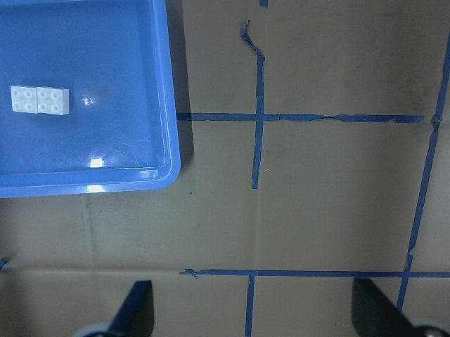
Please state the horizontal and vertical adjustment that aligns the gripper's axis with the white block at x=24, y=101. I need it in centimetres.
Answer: 27.0 left, then 12.0 up
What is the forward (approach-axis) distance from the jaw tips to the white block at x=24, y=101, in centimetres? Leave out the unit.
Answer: 26.5
